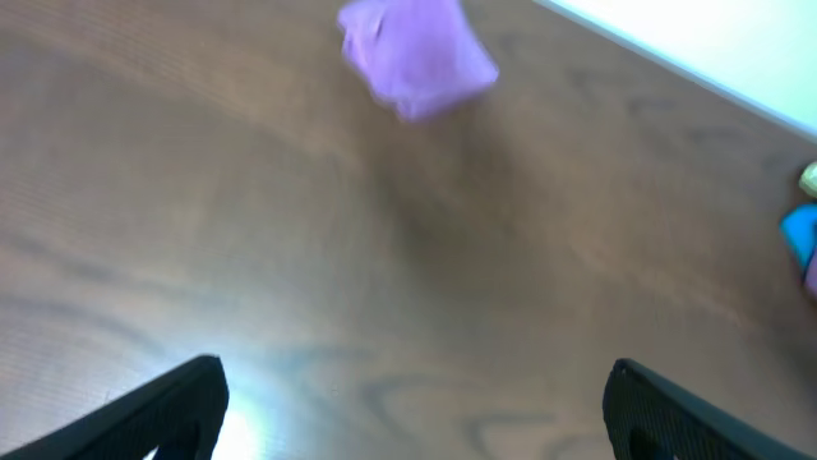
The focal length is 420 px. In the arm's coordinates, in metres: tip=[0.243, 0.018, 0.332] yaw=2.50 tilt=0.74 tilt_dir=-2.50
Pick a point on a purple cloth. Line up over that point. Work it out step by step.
Purple cloth: at (412, 46)
Spot straight below the gripper: (325, 345)
Offset right in the picture ≈ 0.075 m
Offset up in the picture ≈ 0.328 m
Picture right, in the arm's axes = (cos(yaw), sin(yaw)) = (cos(2.50), sin(2.50)) = (-0.801, 0.598)
Picture up, in the arm's axes = (-sin(yaw), cos(yaw)) = (-0.598, -0.801)
Move = offset right × picture right + offset up × picture up = 0.075 × (-0.801, 0.598) + 0.328 × (-0.598, -0.801) = (-0.256, -0.218) m
New position = tip + move = (0.243, 0.018) + (-0.256, -0.218) = (-0.013, -0.200) m
Length of the move = √((-0.256)² + (-0.218)²) = 0.336 m
Already lined up (within 0.02 m)? 0.336 ≥ 0.02, so no
